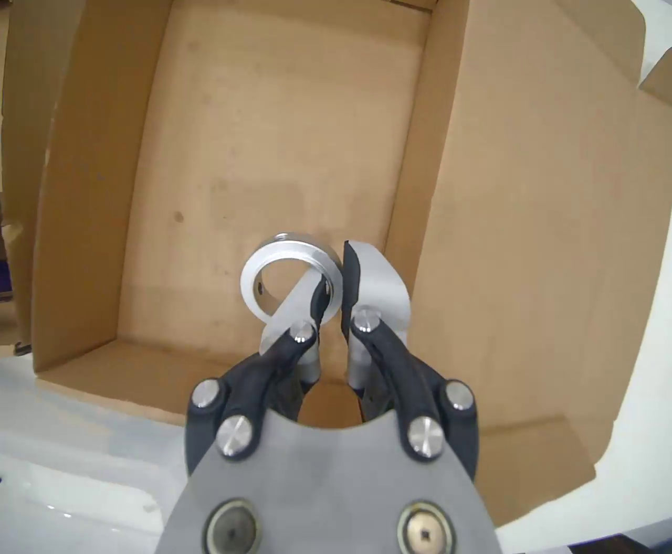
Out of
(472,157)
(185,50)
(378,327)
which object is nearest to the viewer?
(378,327)

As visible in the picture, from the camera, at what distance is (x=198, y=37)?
17.9cm

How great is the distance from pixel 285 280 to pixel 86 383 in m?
0.14

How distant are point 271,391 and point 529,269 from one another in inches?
6.64

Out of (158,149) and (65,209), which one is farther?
(158,149)

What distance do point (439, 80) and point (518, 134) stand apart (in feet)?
0.19

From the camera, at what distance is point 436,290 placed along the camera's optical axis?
0.14m

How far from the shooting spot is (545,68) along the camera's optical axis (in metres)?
0.14

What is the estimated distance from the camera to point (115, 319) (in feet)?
0.63

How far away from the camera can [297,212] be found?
194mm

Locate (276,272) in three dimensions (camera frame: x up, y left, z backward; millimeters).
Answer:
(-4, 46, -198)

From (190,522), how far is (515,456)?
0.21 m

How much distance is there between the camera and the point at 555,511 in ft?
0.76

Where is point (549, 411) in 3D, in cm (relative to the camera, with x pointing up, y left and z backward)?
(-11.2, -16.5, -18.2)

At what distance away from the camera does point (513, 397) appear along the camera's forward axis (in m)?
0.17

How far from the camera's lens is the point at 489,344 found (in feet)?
0.50

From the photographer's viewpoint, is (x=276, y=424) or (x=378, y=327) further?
(x=378, y=327)
